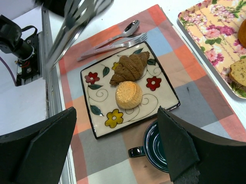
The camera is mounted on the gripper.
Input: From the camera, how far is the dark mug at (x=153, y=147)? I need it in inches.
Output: Its depth is about 10.0in.
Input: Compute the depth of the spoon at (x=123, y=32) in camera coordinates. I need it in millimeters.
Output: The depth is 464mm.
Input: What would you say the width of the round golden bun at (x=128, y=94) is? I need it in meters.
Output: Maybe 0.062m.
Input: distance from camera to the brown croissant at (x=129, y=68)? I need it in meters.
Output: Roughly 0.358m from the viewpoint.
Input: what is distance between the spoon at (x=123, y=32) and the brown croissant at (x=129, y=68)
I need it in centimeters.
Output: 16.7cm or so.
